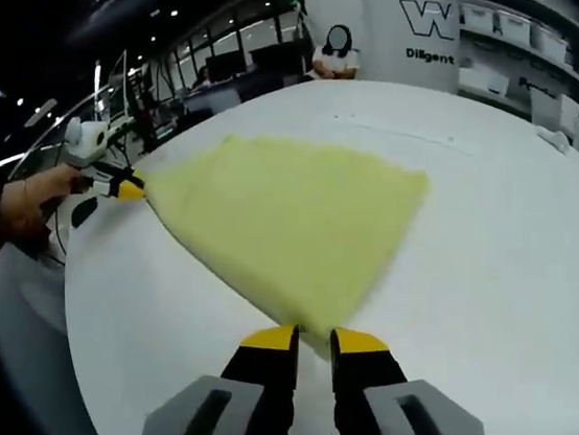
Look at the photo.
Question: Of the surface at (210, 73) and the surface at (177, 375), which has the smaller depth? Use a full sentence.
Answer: Between the surface at (210, 73) and the surface at (177, 375), the one more in the foreground is the surface at (177, 375).

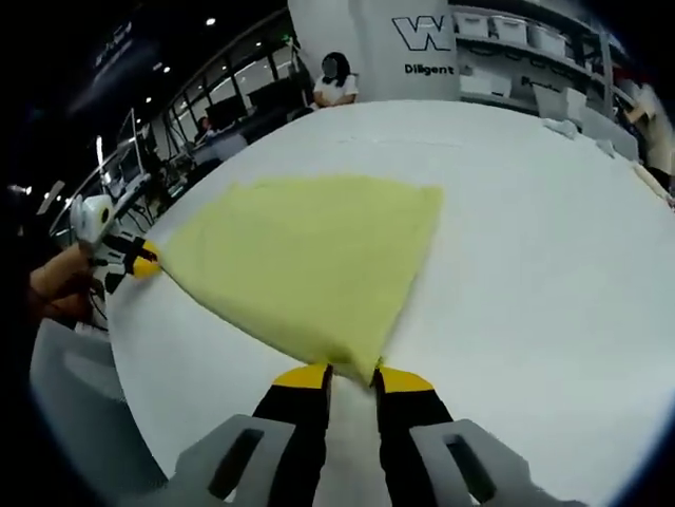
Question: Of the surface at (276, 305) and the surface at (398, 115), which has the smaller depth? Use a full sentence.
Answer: Between the surface at (276, 305) and the surface at (398, 115), the one more in the foreground is the surface at (276, 305).

